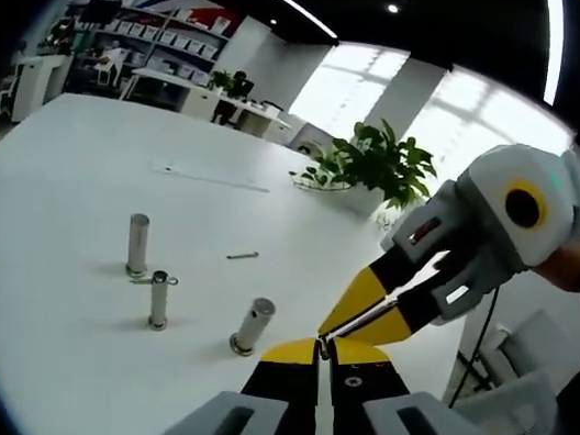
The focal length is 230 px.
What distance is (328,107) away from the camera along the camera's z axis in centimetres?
351.0

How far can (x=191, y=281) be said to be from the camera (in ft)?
0.781

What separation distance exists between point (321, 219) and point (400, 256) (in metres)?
0.482

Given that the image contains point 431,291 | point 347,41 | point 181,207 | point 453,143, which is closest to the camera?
point 431,291

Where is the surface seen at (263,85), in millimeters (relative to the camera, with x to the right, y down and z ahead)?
(-762, -3327, 5170)

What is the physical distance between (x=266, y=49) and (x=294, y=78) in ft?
4.452

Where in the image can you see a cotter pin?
(359,321)

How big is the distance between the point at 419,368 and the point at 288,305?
235 millimetres

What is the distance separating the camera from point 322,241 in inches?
19.31

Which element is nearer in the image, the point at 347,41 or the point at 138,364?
the point at 138,364

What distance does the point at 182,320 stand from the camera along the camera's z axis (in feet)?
0.629

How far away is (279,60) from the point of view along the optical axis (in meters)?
4.875

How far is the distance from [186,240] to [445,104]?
297.7 centimetres

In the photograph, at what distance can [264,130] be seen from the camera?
10.324ft

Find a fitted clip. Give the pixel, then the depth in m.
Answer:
[163,280], 0.148 m

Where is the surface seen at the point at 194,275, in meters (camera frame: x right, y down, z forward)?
(-0.112, 0.064, 0.248)

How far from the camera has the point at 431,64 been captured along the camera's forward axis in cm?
217.3

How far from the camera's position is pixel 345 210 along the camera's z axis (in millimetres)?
805
